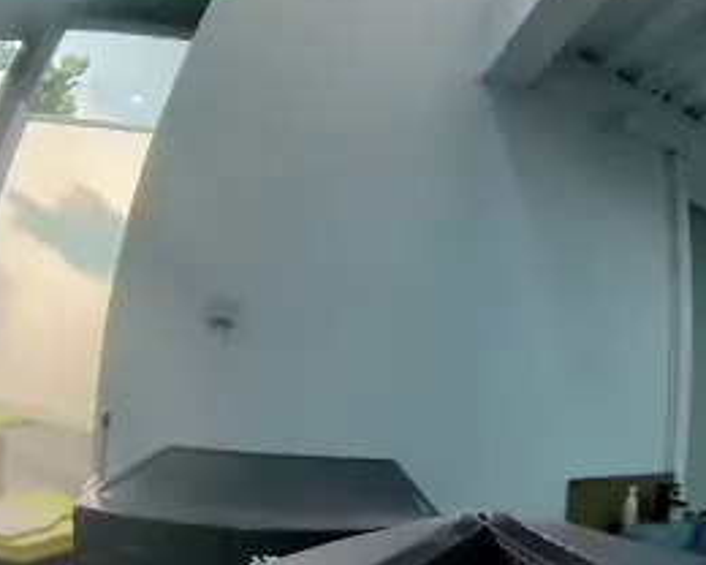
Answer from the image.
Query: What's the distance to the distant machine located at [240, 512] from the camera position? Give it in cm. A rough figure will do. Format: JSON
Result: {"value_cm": 66}
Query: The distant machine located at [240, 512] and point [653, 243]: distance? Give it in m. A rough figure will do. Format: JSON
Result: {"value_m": 1.99}
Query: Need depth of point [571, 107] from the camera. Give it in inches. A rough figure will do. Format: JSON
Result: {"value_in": 66}
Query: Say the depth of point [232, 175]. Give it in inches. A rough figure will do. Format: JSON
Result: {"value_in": 57}
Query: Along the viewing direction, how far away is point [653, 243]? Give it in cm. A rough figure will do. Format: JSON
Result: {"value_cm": 162}
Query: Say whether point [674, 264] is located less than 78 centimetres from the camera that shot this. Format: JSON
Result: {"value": false}
